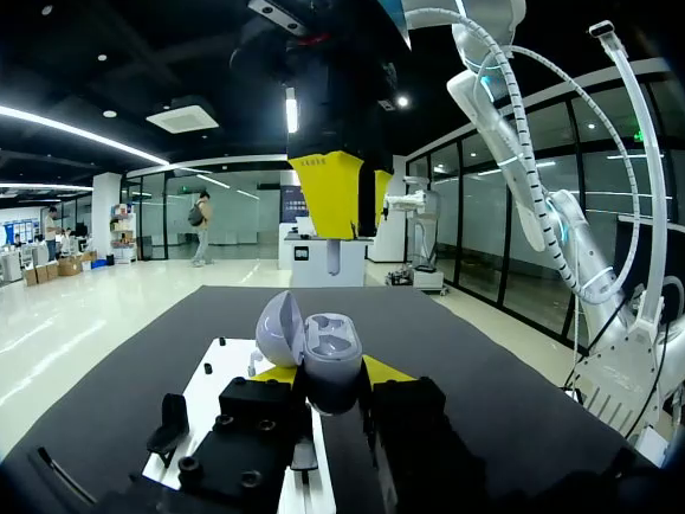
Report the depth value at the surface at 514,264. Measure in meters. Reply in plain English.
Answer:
2.40 m from the camera.
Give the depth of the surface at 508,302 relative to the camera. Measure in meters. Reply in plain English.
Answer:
That's 2.39 m.
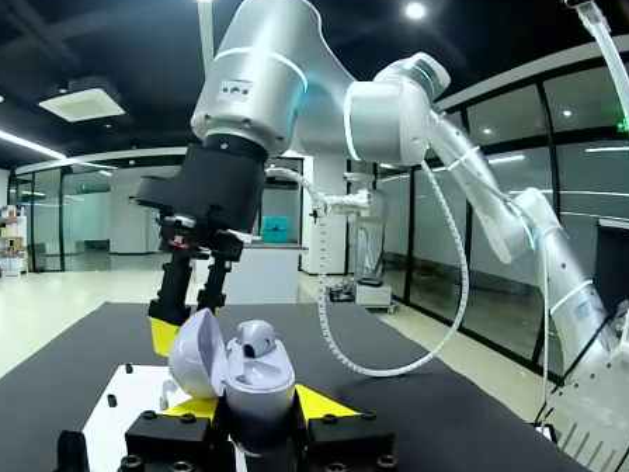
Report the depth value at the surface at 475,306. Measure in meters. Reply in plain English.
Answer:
2.56 m from the camera.
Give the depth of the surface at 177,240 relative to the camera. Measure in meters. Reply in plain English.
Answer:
That's 0.19 m.
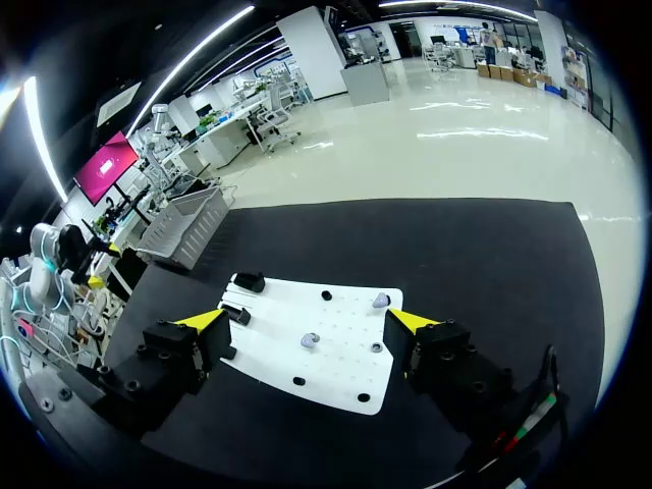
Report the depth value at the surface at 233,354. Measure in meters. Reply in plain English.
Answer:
0.26 m from the camera.
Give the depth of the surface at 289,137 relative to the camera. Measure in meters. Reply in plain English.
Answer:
That's 3.10 m.
